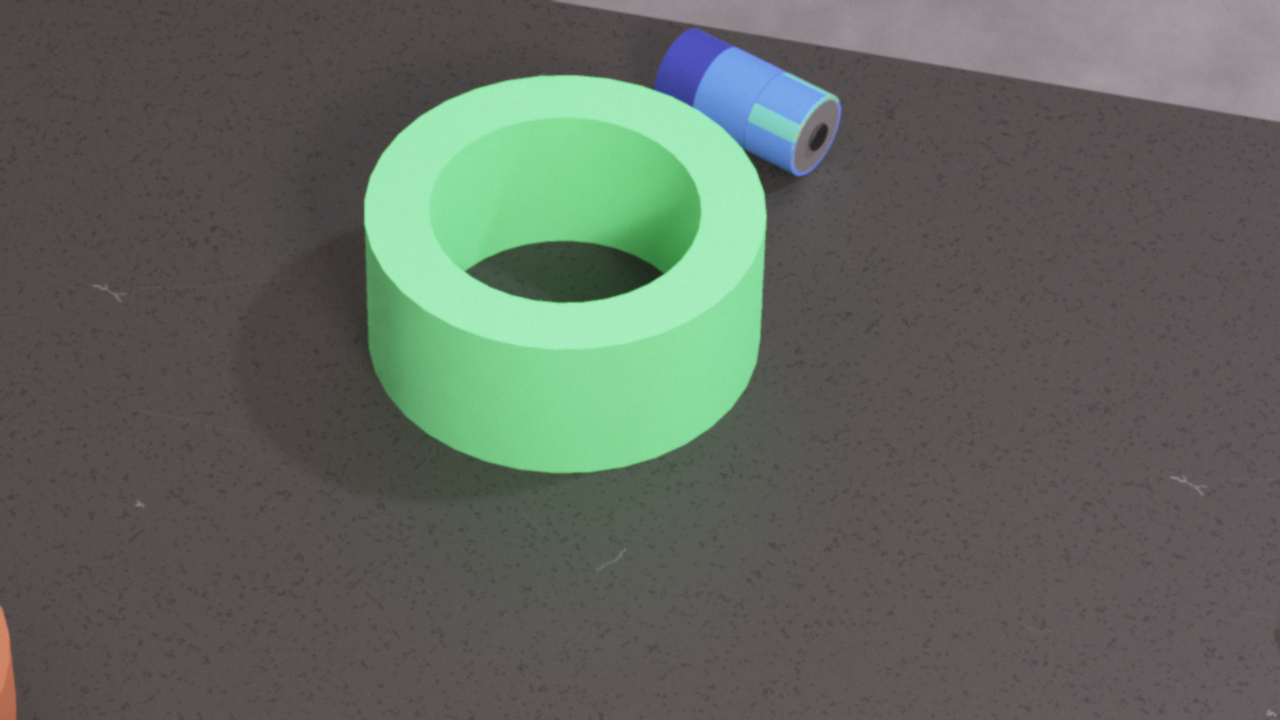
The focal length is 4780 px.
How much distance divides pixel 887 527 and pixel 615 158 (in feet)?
0.453

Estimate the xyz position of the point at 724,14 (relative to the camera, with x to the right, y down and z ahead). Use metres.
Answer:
(0.044, -0.181, 2.500)

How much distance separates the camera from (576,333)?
129.5 cm

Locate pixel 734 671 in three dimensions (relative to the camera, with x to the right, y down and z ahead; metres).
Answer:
(0.025, 0.083, 1.274)

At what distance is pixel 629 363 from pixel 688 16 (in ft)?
3.979

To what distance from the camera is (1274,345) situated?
136.6cm

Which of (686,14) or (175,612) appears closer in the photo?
(175,612)

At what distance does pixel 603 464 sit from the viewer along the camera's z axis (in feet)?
4.345

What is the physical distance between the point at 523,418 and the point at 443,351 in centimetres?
2.9

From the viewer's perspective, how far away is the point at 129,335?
1.360m

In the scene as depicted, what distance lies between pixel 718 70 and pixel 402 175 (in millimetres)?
118

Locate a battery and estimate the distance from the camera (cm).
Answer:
(751, 100), 140.2 cm

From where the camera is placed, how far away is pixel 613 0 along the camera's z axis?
2.506m

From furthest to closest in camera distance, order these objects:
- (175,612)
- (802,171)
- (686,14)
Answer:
(686,14)
(802,171)
(175,612)

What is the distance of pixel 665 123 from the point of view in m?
1.357

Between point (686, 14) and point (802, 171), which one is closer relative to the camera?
point (802, 171)

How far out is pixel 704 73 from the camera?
4.622 feet

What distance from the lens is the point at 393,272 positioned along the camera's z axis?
1.311 m
